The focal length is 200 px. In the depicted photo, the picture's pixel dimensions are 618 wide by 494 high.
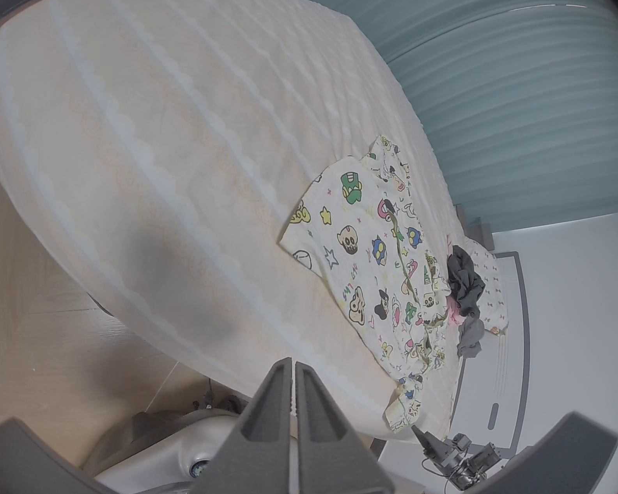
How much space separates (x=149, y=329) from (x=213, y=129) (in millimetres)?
182

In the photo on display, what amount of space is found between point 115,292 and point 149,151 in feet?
0.360

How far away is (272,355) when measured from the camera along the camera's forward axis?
0.171 metres

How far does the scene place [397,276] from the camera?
36.3cm

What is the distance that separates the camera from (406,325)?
0.375 metres

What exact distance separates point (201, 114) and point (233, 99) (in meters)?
0.048

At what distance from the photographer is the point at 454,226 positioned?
1.049 metres

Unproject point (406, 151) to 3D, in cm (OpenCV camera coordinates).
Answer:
(30.5, -29.7, 57.0)

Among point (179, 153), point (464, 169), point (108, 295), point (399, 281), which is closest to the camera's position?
point (108, 295)

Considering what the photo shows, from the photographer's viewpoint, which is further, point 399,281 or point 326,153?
point 399,281

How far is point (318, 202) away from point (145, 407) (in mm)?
647

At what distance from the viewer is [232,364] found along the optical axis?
155mm

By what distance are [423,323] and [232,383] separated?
0.429 m

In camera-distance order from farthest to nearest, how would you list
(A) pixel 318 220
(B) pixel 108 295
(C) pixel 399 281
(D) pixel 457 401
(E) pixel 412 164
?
(D) pixel 457 401 > (E) pixel 412 164 > (C) pixel 399 281 > (A) pixel 318 220 > (B) pixel 108 295

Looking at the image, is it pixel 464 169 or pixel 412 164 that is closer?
pixel 412 164

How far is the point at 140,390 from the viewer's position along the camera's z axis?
1.098 ft

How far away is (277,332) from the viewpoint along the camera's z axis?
17.7 centimetres

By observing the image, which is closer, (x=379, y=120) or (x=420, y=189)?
(x=379, y=120)

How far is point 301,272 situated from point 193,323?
0.112 m

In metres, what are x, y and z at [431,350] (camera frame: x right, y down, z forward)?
(0.305, 0.248, 0.419)

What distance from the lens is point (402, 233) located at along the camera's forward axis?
1.321 feet

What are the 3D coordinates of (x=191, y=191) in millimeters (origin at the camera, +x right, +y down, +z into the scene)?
(-91, -44, 141)

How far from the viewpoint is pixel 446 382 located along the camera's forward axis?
681 millimetres
